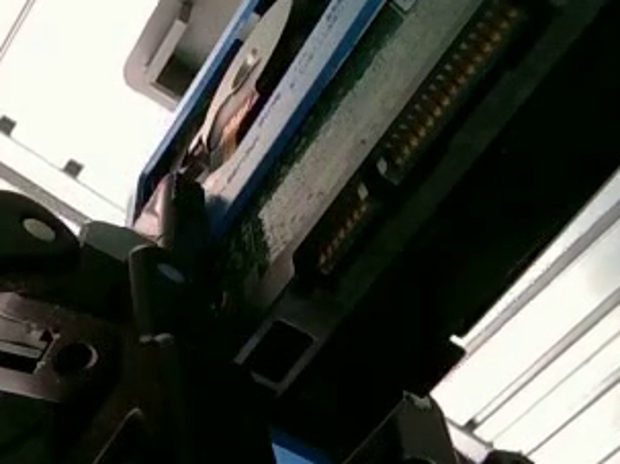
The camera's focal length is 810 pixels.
Operator: Find the real distance, not the image one, between the spot at (314,154) and the spot at (113,326). Give it in centimeters. Just the number.
Robot: 4.5
Operator: What's the camera's distance to the spot at (31,301) in centimeters? Just the number.
Robot: 10.2
Operator: At what distance from the camera does the spot at (318,193) appear in centimeters? Just the number.
Robot: 12.6
Operator: Please report the distance between the lens and the spot at (113,326). Give it in centimeters. Just the number.
Robot: 11.0
Operator: So how far away from us is the spot at (612,342) in this picture in centimeters? Just the number.
Robot: 48.2
